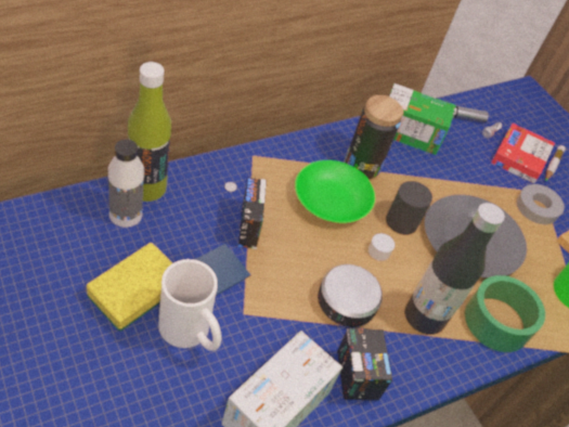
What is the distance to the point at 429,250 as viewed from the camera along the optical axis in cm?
107.7

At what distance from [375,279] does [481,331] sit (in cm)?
15.7

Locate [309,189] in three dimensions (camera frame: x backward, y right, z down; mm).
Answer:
(-1105, 39, -39)

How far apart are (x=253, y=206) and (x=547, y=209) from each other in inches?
19.36

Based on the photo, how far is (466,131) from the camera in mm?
1266

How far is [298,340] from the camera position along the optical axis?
2.795ft

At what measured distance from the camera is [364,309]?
37.27 inches

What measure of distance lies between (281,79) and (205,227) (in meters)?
0.54

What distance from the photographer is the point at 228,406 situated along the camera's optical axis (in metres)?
0.81

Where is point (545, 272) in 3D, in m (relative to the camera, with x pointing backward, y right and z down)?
(-1.091, 0.392, 0.088)

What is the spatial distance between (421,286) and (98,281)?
1.398ft

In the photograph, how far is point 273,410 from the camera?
0.79m

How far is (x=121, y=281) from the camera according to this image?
914 mm

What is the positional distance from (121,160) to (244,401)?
1.143ft

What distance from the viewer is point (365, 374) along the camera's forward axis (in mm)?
859

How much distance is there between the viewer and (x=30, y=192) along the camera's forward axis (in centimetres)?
137.0

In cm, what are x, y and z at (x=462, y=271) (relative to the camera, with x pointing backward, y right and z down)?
(-87.1, 21.5, 7.0)
